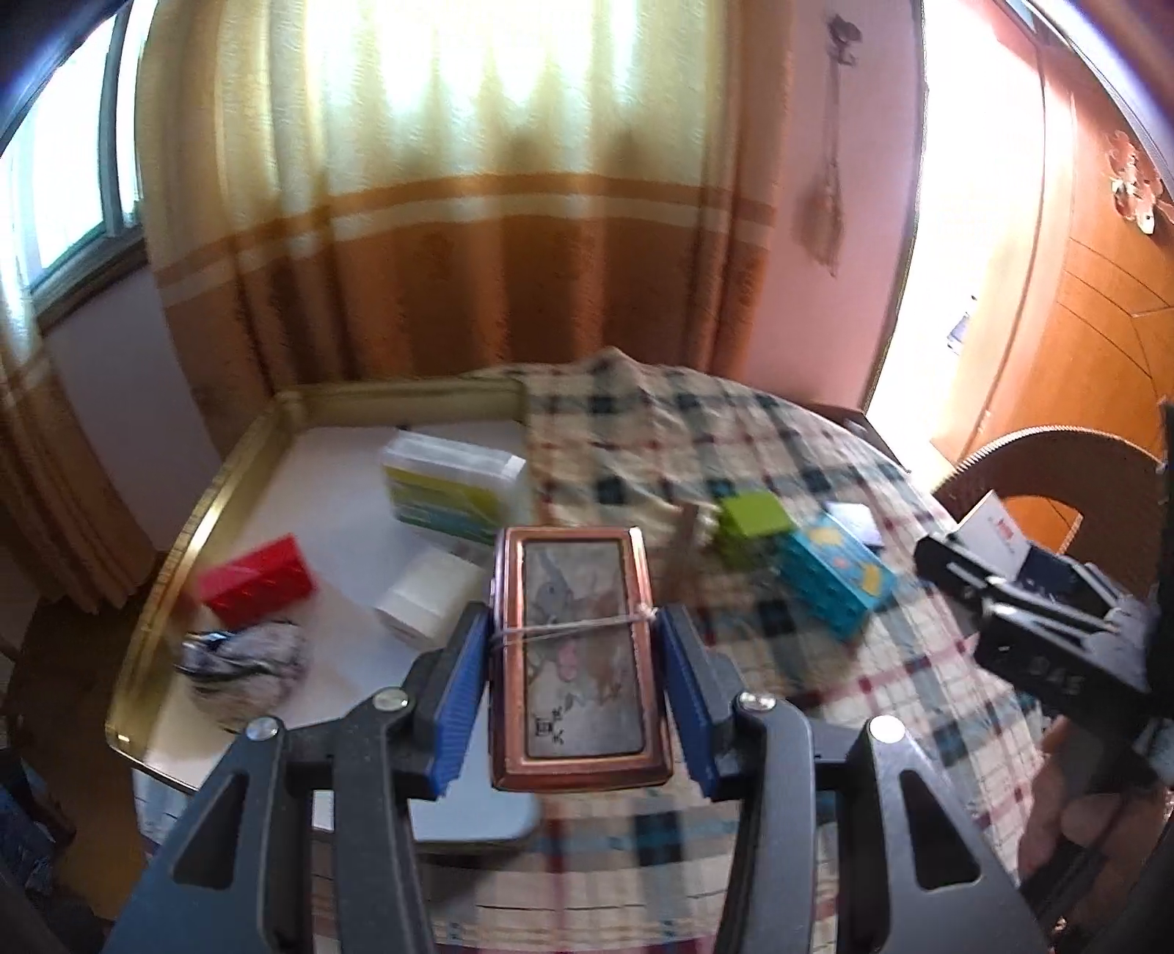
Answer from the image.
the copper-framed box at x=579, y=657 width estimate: 40 millimeters
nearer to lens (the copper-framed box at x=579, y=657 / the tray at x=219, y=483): the copper-framed box
